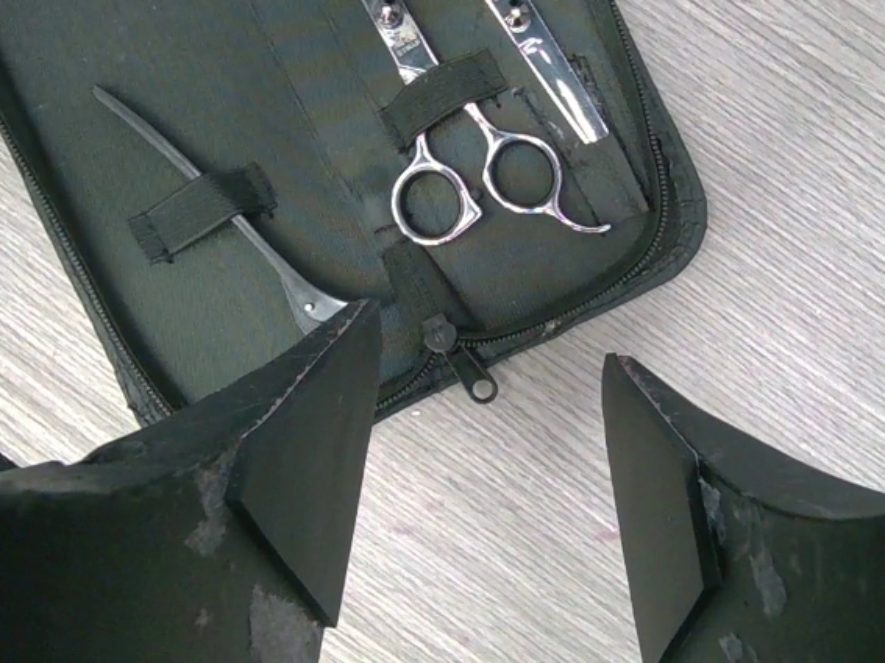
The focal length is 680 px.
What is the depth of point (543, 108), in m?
0.220
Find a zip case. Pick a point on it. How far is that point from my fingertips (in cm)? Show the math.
Where the fingertips would meet: pixel (483, 367), depth ≈ 14.9 cm
Zip case: pixel (238, 66), depth ≈ 22.7 cm
Forward = object depth - fingertip depth = 22.7 - 14.9 = 7.8 cm
Right of the fingertips ≈ -8.5 cm
Down from the fingertips ≈ -9.3 cm
Total distance = sqrt(forward^2 + right^2 + down^2) = sqrt(7.8^2 + (-8.5)^2 + (-9.3)^2) = 14.8 cm
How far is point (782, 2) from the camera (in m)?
0.219
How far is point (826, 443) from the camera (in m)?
0.228
